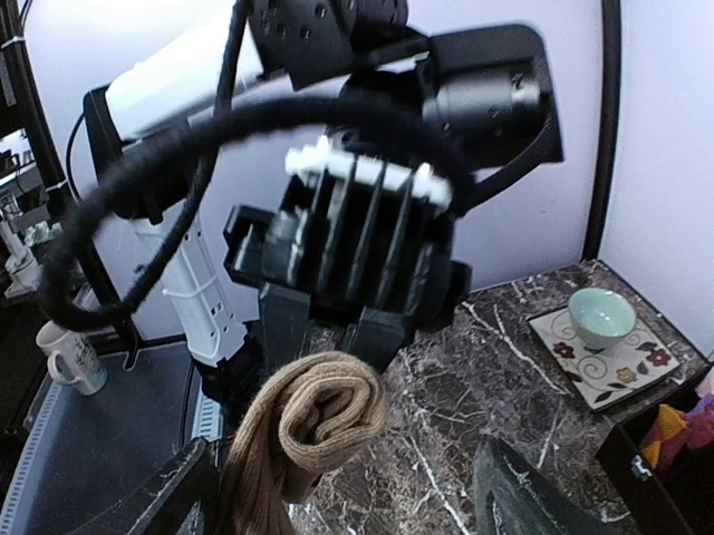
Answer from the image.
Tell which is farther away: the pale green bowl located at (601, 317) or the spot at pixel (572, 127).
The spot at pixel (572, 127).
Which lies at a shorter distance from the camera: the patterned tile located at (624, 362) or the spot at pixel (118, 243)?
The patterned tile located at (624, 362).
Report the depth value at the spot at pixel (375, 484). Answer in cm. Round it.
42 cm.
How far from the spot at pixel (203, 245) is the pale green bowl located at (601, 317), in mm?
598 mm.
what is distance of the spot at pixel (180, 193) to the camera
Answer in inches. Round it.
14 in.
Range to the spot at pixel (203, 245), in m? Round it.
0.39 m.
